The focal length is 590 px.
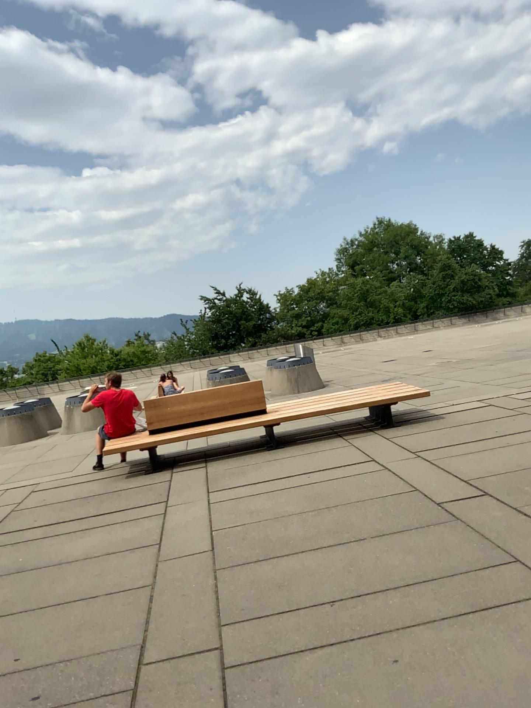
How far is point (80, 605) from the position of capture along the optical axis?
3576mm

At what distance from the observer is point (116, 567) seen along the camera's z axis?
4090 millimetres

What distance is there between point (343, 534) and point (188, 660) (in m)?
1.57

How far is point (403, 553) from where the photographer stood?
3.60 metres

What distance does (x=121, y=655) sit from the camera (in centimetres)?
293

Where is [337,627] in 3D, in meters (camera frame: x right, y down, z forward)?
(0.35, 1.35, 2.87)

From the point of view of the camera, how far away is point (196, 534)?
14.8 ft

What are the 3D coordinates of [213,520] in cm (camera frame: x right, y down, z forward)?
(-44, 137, 478)

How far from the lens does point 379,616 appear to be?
9.55 ft

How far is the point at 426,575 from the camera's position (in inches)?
129

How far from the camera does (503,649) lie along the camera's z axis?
8.13 feet

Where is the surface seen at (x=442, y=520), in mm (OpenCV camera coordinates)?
(1205, 1150, 4020)

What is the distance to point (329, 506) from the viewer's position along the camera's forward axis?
468 cm

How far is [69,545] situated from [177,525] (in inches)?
33.9
